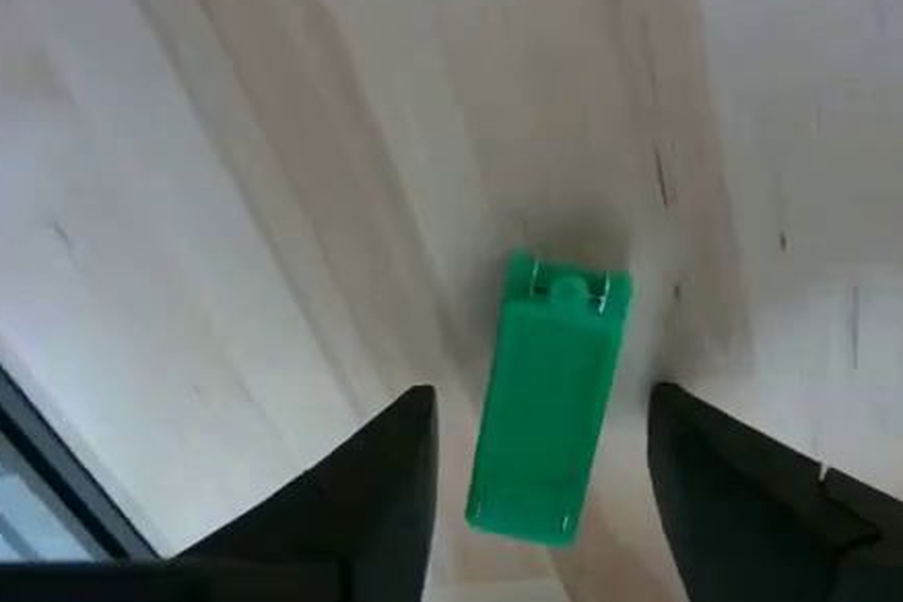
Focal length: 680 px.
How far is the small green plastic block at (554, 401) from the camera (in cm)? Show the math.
Real size ~ 1.6 cm
Edges: (490, 388), (603, 412)
Size in pixels = sqrt((603 - 490)**2 + (412 - 388)**2) = 116 px
Depth = focal length * real size / size in pixels = 680 * 1.6 / 116 = 9.4 cm
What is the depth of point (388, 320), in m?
0.11
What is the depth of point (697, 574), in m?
0.10
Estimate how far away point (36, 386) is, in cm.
14.0
